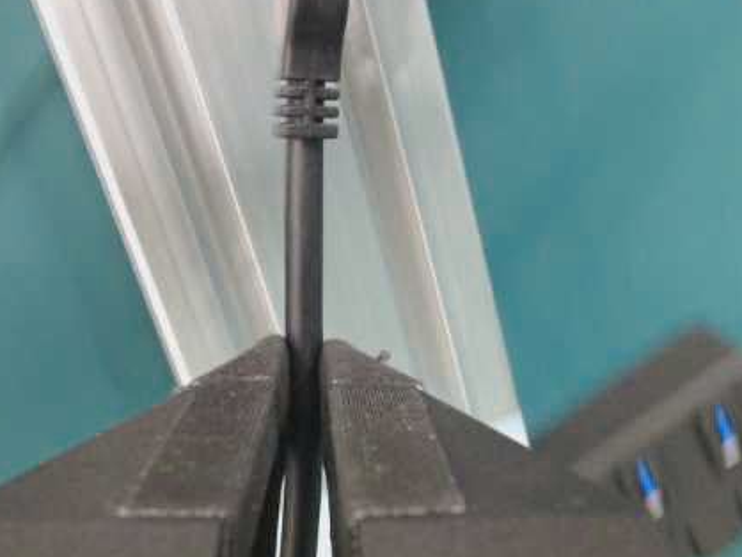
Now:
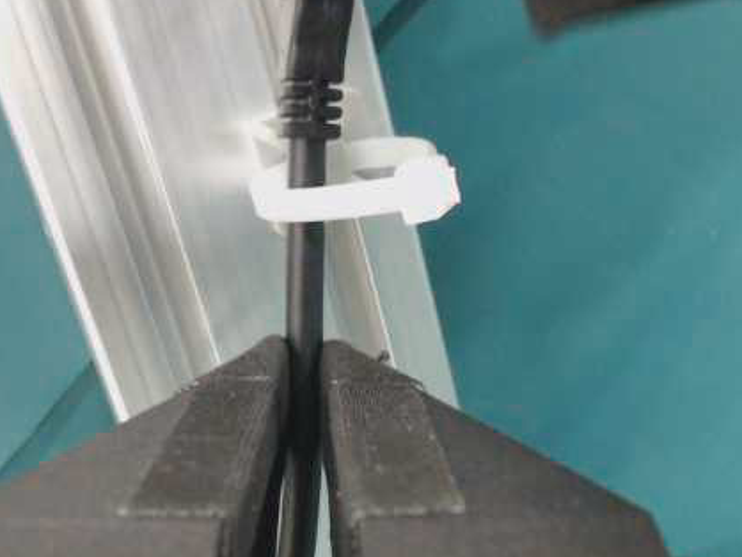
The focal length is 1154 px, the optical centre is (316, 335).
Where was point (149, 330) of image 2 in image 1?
[110, 12]
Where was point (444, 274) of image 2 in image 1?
out of view
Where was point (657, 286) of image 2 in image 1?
[674, 15]
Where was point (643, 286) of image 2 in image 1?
[659, 14]
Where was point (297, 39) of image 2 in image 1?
moved
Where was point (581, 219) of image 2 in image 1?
out of view
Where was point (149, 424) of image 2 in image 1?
on the gripper
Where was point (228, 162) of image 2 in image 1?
out of view
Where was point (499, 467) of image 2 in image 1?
on the gripper
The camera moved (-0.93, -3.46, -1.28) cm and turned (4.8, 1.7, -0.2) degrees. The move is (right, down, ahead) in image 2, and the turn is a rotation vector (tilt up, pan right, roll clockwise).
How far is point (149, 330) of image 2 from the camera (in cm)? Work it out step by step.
In image 1: (110, 12)
Lens distortion: small
Without the rotation = (110, 12) rotated by (-4.8, -1.7, 0.2) degrees = (80, 112)
Disparity in y = 112 - 330 = -218 px
Pixels from centre = 112 - 335 = -223 px
Depth = (focal length * move down - pixels from centre * move ahead) / disparity = (1154 * (-3.46) - (-223) * (-1.28)) / (-218) = (-3992.84 - 285.44) / (-218) = -4278.28 / (-218) = 19.6 cm
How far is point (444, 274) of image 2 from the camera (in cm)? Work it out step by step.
In image 1: out of view, so can't triangulate
Depth ≈ 24.1 cm
